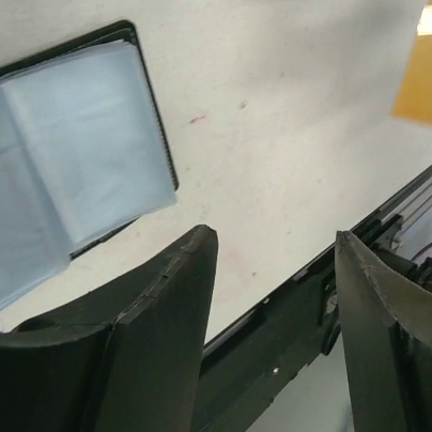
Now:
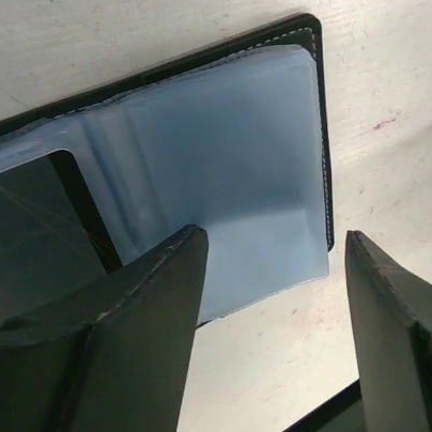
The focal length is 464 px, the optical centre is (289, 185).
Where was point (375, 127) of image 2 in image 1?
[191, 121]
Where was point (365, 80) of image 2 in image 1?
[178, 88]
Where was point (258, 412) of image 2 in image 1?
hidden
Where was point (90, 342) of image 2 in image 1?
on the gripper
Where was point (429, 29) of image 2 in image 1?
[218, 56]
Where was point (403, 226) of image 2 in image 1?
[226, 200]
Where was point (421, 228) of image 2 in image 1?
[241, 203]
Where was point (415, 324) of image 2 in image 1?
on the gripper
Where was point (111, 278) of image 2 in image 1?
on the gripper
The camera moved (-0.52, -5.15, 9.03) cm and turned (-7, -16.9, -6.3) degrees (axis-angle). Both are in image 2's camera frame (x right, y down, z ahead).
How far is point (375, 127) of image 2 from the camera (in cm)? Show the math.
Same point in image 1: (191, 121)
Lens distortion: small
Without the rotation = (191, 121) rotated by (7, 16.9, 6.3) degrees = (339, 60)
Shift in y = 60 − 127 = -67 px
Pixels from centre = 60 − 185 = -125 px
Depth = (focal length × move down − pixels from centre × move ahead) ÷ shift = (464 × (-5.15) − (-125) × 9.03) ÷ (-67) = (-2389.6 − (-1128.75)) ÷ (-67) = -1260.85 ÷ (-67) = 18.8 cm
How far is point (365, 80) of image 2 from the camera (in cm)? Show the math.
Same point in image 1: (178, 88)
Lens distortion: small
Without the rotation = (178, 88) rotated by (7, 16.9, 6.3) degrees = (330, 25)
Shift in y = 25 − 80 = -55 px
Pixels from centre = 25 − 185 = -160 px
Depth = (focal length × move down − pixels from centre × move ahead) ÷ shift = (464 × (-5.15) − (-160) × 9.03) ÷ (-55) = (-2389.6 − (-1444.8)) ÷ (-55) = -944.8 ÷ (-55) = 17.2 cm
